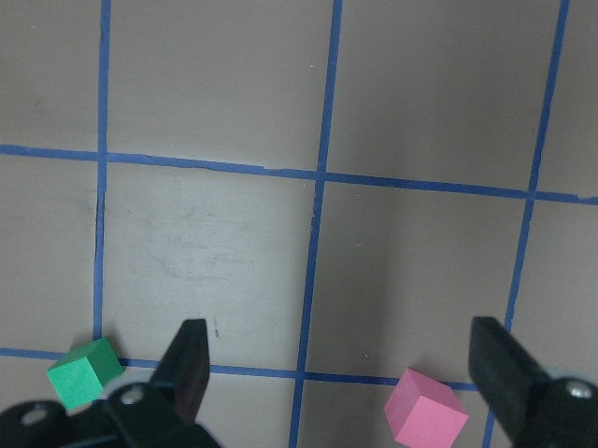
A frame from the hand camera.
What's the length of the vector from the point at (91,59) to the point at (130,140)? Use cm. Roughly is fine. Number only.
9
Taking depth into account, what's the distance between the point at (328,204) and the point at (14,414)? Use cm. Roughly is fine. Number only.
41
Camera distance of the point at (425,379)? Use cm. Roughly is fine. Number only.
51
Which object lies further away from the lens, the point at (14,414) or the point at (91,59)?
point at (91,59)
